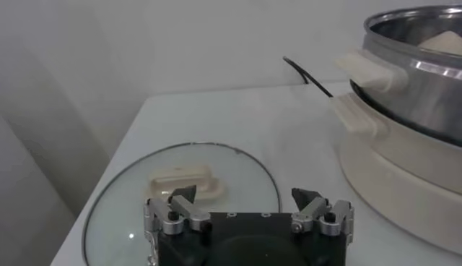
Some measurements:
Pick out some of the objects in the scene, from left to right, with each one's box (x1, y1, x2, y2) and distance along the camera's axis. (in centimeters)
- glass pot lid: [82, 142, 281, 266], 39.8 cm
- metal steamer pot: [337, 5, 462, 146], 23.1 cm

